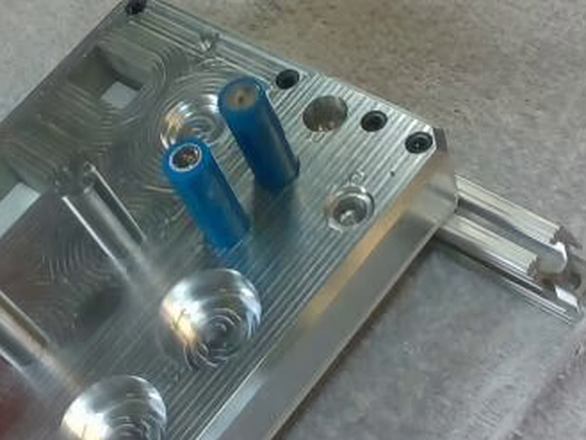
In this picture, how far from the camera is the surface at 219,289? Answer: About 402 mm
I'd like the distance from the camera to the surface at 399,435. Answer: About 412 mm
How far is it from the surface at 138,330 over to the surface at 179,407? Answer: About 37 mm
